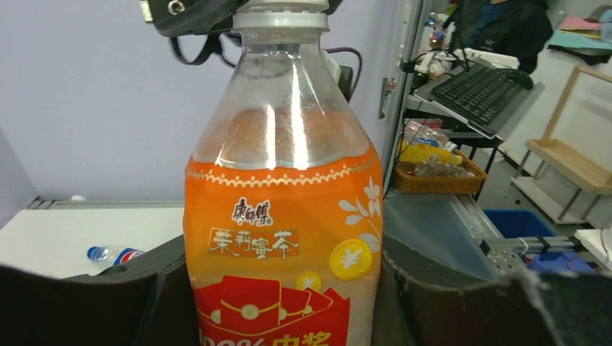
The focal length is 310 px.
Point to the blue cap, then give the depth in inches.
Answer: (91, 253), 28.2 inches
dist pixel (559, 29) to pixel (46, 270)? Tell me briefly.
Answer: Estimated: 121.1 inches.
